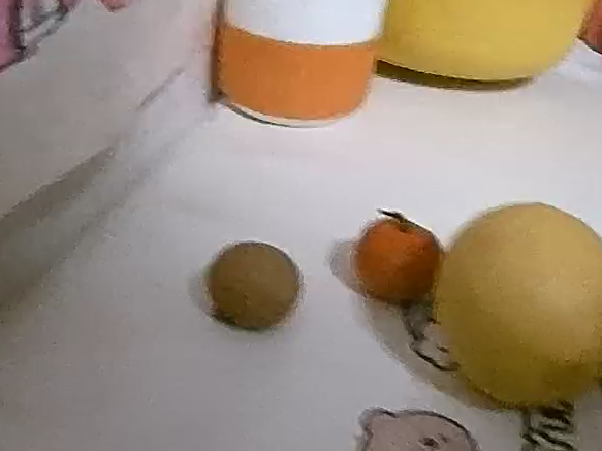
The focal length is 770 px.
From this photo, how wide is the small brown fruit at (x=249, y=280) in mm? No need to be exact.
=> 28 millimetres.
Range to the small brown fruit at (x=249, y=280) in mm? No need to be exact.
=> 224 millimetres.
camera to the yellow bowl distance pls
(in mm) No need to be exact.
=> 387 millimetres.
